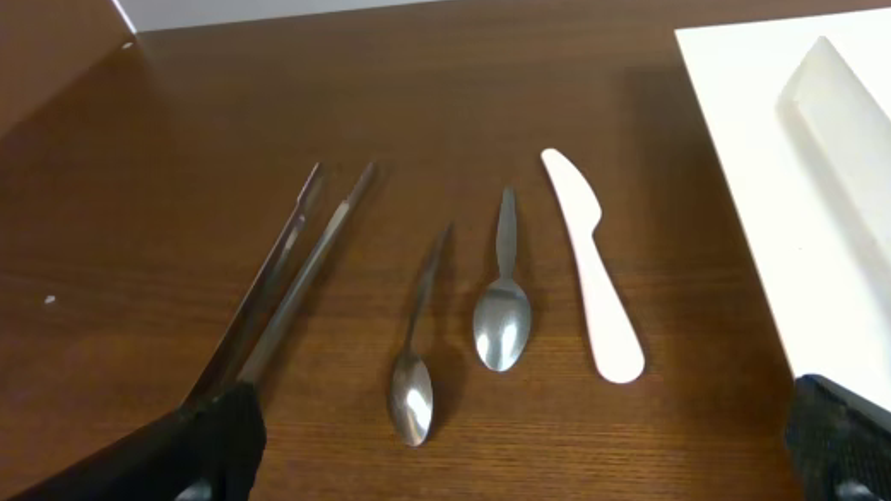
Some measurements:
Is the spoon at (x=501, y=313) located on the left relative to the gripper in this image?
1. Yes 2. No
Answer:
1.
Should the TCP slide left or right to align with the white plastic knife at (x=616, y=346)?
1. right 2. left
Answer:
1.
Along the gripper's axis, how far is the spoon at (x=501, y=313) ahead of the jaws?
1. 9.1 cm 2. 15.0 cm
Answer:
2.
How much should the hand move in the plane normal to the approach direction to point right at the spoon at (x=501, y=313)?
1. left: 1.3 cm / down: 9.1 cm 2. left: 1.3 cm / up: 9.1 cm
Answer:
1.
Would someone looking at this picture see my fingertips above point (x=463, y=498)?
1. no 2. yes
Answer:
2.
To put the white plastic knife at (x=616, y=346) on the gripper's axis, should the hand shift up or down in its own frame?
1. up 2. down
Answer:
2.
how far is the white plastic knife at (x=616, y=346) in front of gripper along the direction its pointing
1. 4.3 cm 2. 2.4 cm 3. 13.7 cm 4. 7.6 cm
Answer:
3.
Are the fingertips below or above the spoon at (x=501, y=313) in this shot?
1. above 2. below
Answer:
2.
